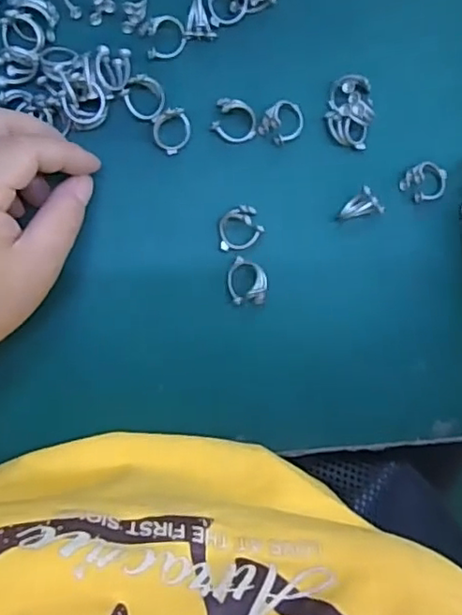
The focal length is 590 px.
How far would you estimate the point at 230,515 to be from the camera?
0.744 ft

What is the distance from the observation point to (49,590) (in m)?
0.177

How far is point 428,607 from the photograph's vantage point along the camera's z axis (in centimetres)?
20.4

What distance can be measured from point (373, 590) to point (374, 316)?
0.158 metres

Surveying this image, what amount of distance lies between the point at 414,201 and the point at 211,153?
0.382ft

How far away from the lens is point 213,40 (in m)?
0.301

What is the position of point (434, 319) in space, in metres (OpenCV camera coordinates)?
(0.114, 0.006, 0.331)

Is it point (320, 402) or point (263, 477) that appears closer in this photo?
point (263, 477)

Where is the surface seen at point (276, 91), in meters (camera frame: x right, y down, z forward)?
(0.025, -0.117, 0.308)

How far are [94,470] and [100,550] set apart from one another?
0.301 ft

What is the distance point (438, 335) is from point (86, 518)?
0.705 ft

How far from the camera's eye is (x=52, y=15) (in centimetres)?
28.6

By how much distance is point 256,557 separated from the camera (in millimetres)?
210

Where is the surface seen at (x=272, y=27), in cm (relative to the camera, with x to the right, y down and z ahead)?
(2.3, -15.3, 30.7)

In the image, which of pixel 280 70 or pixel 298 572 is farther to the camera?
pixel 280 70

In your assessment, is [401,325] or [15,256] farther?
[401,325]

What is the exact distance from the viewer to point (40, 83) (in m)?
0.288

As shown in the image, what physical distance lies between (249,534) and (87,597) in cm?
6.2

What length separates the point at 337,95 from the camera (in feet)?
1.013

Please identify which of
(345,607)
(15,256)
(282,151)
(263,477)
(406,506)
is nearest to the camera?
(345,607)

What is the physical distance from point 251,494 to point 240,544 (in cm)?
6.1

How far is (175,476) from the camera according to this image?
27.8 cm

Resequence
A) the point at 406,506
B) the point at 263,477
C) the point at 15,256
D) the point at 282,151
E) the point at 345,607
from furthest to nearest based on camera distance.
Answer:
the point at 406,506 → the point at 282,151 → the point at 263,477 → the point at 15,256 → the point at 345,607
